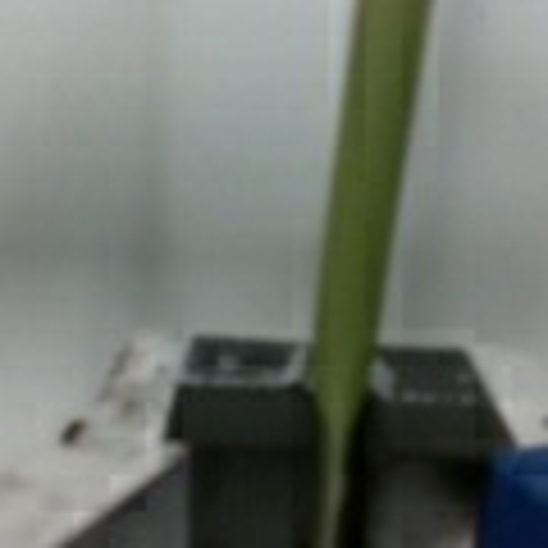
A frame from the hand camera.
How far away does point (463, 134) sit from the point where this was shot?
13.0 cm
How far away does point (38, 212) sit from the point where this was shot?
13.5 cm
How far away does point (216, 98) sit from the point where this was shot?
12.7 cm
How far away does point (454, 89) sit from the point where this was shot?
12.7 cm
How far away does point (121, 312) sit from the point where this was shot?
14.4 cm
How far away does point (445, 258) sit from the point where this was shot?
14.0 cm
